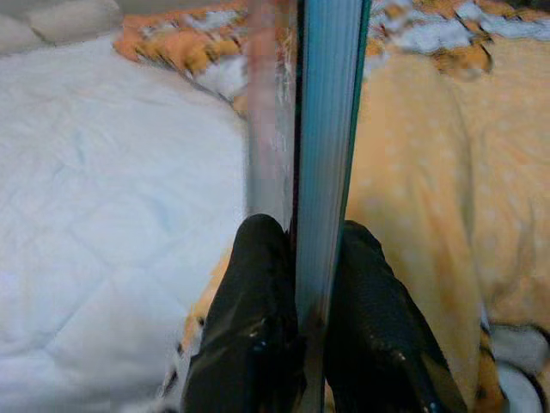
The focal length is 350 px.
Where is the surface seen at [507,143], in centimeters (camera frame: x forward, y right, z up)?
(37.3, 25.2, 6.6)

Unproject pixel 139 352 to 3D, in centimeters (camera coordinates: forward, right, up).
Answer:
(30.2, -11.5, -12.8)

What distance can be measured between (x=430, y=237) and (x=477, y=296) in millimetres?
56

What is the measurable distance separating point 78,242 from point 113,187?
3.53 inches

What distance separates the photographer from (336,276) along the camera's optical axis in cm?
7.0

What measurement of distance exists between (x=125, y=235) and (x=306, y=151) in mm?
343

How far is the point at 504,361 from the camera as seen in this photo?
1.020 feet

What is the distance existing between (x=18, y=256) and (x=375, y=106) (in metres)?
0.42

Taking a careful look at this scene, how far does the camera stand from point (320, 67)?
0.06 m

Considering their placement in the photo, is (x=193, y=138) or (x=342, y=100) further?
(x=193, y=138)

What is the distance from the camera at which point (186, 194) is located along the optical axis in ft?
1.31

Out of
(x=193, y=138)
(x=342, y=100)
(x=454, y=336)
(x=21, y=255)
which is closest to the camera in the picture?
(x=342, y=100)

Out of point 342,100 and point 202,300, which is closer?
point 342,100

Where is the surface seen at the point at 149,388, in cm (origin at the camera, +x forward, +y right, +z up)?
(30.2, -10.7, -15.9)

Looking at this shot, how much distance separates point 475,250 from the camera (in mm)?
303

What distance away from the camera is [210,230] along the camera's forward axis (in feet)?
1.15

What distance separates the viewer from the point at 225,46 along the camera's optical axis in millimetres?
596

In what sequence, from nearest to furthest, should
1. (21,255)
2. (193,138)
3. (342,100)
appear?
(342,100) < (21,255) < (193,138)

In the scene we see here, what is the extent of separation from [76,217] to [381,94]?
382 mm

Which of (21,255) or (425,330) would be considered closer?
(425,330)

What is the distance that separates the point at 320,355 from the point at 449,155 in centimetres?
32.0

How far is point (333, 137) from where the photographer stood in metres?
0.06

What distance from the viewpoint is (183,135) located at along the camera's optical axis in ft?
1.66
